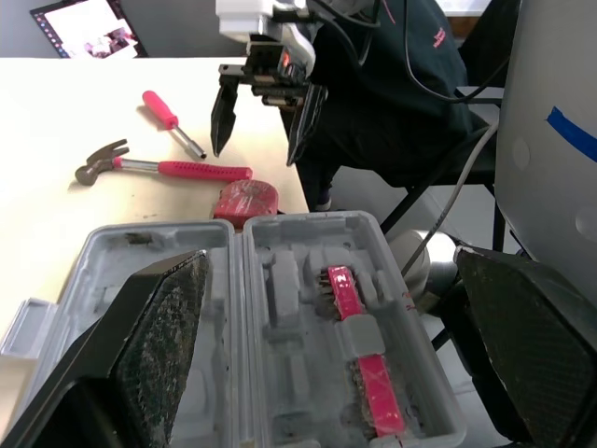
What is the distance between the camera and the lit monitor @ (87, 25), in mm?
943 mm or so.
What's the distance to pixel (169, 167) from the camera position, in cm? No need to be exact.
Its depth is about 38 cm.
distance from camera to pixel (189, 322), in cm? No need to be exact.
Estimated at 9 cm.
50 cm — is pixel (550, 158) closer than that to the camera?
yes
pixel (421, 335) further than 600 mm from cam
no
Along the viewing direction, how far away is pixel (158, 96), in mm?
Looks like 474 mm.
